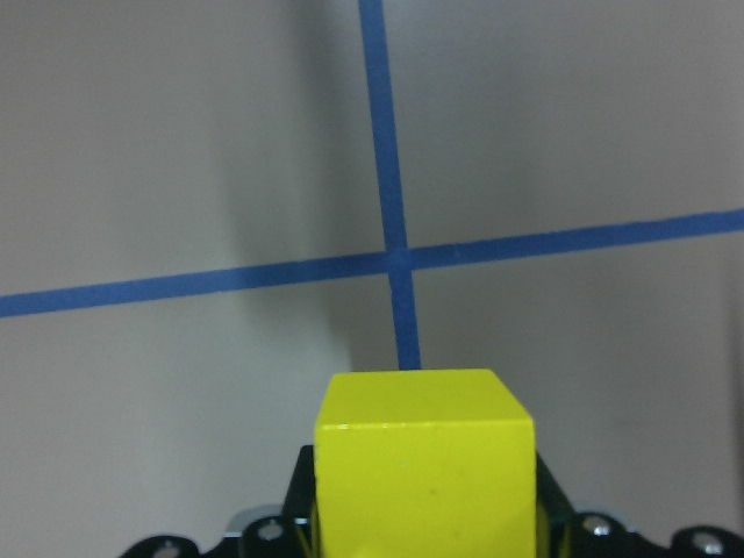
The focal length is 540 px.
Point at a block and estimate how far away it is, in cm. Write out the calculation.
Position in the image: (424, 453)
Edges: (315, 463), (535, 463)
Size in pixels = 535 - 315 = 220 px
Real size: about 4.9 cm
Depth = focal length * real size / size in pixels = 540 * 4.9 / 220 = 12.0 cm
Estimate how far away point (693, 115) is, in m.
0.231
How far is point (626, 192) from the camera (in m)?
0.234
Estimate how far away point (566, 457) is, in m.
0.245
